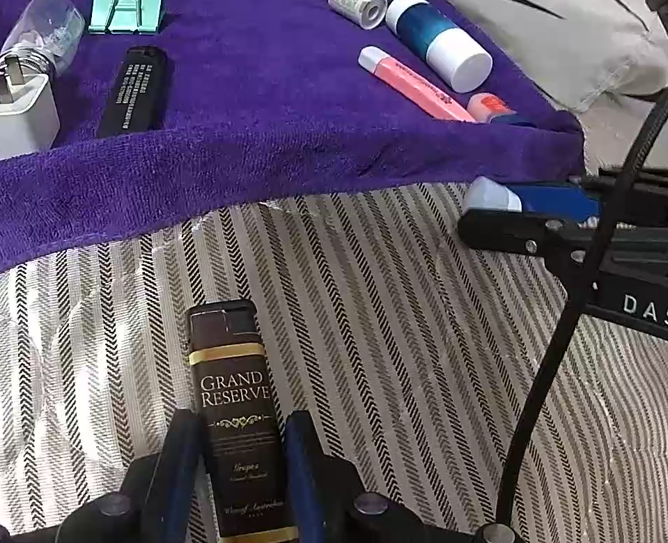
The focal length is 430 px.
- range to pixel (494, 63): 25.0 cm
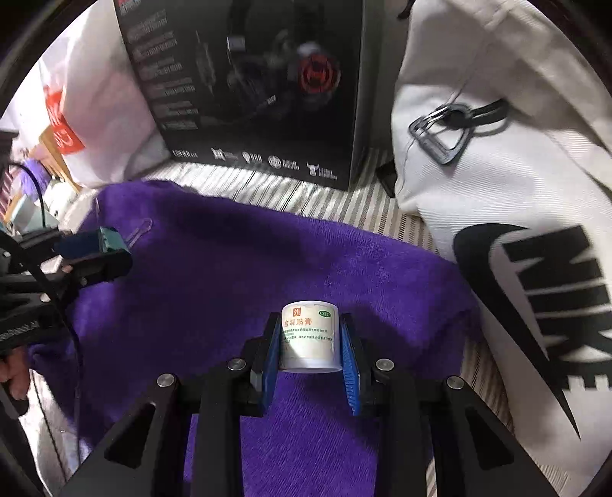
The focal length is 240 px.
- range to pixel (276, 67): 11.0 cm
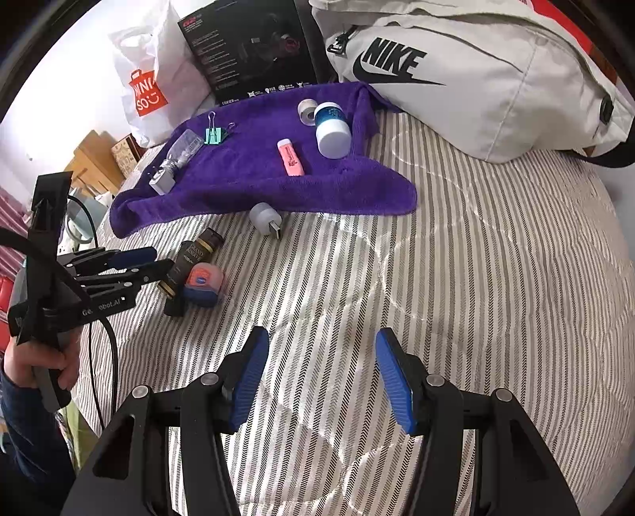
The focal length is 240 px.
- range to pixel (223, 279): 20.6 cm
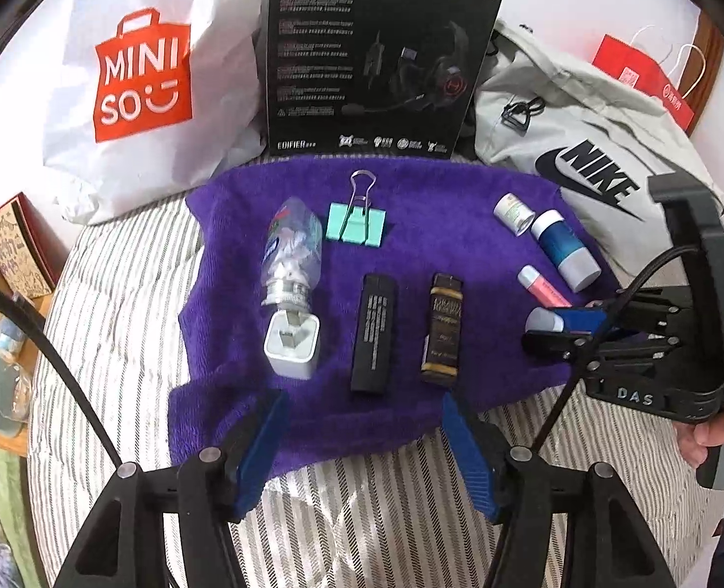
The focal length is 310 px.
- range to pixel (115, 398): 14.3 cm
